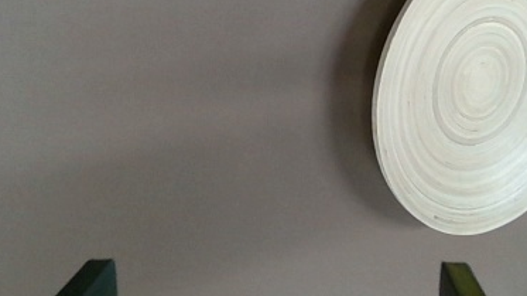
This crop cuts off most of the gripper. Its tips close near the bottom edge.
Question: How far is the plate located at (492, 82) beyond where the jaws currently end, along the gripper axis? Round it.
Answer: 40cm

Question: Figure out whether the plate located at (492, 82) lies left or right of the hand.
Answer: Right

